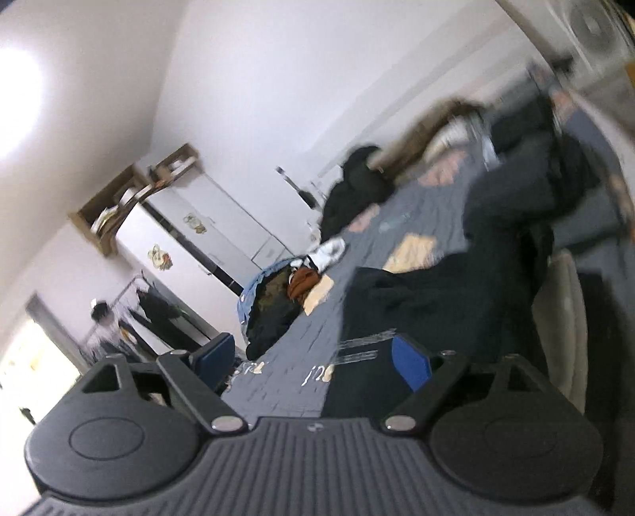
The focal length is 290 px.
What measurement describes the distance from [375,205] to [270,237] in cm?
173.5

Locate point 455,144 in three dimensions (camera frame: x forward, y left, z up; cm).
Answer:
(111.3, -62.1, 53.9)

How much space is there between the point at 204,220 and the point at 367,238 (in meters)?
1.97

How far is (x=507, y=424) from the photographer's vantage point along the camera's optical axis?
1.92 inches

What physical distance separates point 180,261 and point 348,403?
96.12 inches

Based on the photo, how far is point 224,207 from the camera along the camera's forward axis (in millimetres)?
2882

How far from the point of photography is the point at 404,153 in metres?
1.29

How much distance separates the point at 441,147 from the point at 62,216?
323.2cm

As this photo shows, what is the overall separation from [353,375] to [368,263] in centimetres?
83.3

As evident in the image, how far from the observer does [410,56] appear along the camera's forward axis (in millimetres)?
1153

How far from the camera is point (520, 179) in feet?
1.31

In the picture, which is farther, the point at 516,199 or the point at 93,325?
the point at 93,325

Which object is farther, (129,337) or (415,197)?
(129,337)

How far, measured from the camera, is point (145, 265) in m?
2.30

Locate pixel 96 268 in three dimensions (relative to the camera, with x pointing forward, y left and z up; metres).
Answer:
(2.378, 2.194, -0.017)

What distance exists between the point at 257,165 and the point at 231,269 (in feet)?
3.16

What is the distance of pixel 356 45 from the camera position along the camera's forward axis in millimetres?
1288

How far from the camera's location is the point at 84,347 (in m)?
2.07

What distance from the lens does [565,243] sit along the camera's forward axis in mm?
332

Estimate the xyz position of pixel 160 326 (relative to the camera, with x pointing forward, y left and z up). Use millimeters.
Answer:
(2319, 1363, -524)

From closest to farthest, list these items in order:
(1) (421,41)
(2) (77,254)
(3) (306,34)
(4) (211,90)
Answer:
(1) (421,41) < (3) (306,34) < (4) (211,90) < (2) (77,254)

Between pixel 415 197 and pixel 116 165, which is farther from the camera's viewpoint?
pixel 116 165

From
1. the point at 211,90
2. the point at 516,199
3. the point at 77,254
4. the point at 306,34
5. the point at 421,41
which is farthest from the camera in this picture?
the point at 77,254
